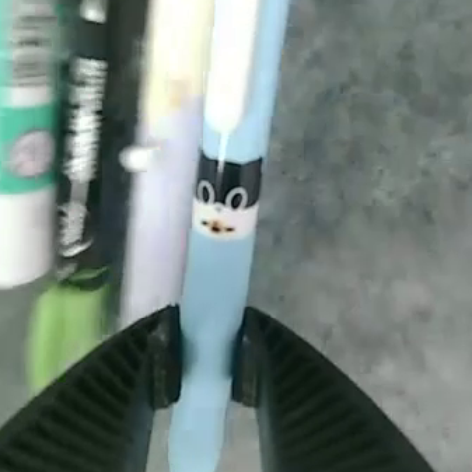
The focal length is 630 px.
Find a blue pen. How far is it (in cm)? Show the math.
Pixel: (230, 143)
Opposite edges: (193, 194), (257, 201)
Span in pixels = √((257 - 193)² + (201 - 194)²) = 64 px
Real span ≈ 1.2 cm
Depth = focal length · real span / span in pixels = 630 · 1.2 / 64 = 11.8 cm
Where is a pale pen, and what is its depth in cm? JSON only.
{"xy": [168, 74], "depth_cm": 11.9}
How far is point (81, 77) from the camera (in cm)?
12.0
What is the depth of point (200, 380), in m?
0.131
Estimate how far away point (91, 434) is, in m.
0.094
